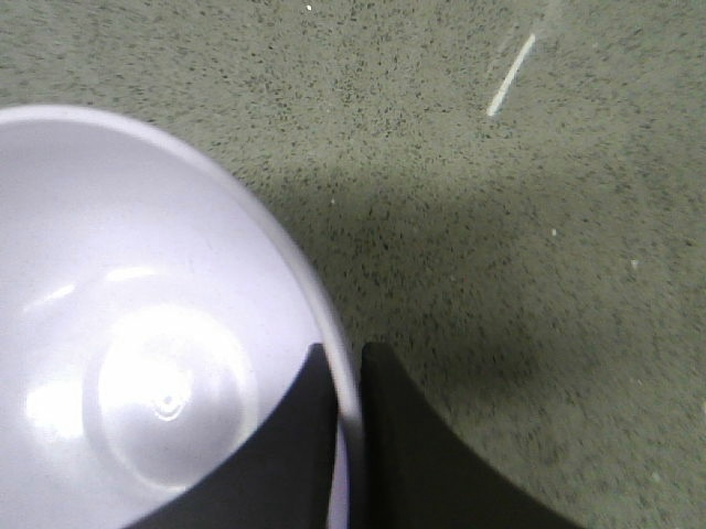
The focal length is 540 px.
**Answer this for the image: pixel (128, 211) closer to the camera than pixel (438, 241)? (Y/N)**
Y

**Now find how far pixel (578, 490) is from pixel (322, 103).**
Around 24.3 cm

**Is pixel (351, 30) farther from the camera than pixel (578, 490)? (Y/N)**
Y

